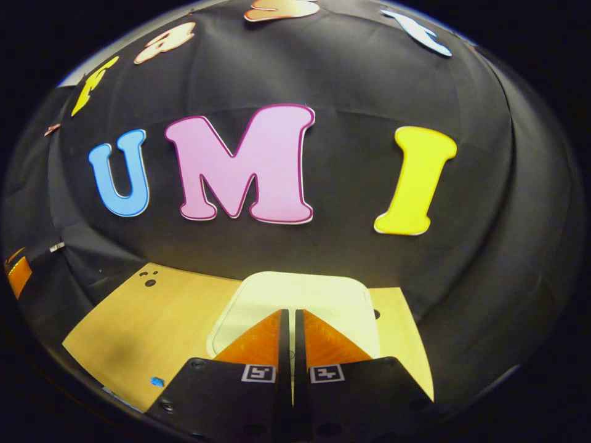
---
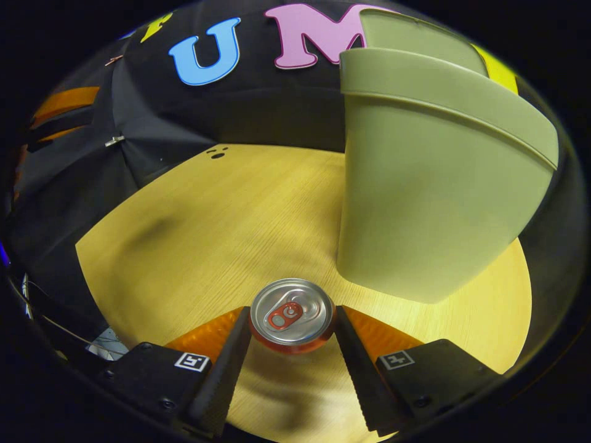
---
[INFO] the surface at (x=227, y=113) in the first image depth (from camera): 33.6 cm
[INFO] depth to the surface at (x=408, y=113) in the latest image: 8.9 cm
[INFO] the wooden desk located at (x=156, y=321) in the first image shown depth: 44.0 cm
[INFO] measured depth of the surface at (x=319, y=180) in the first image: 39.7 cm
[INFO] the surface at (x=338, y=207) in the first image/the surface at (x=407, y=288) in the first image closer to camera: the surface at (x=338, y=207) in the first image
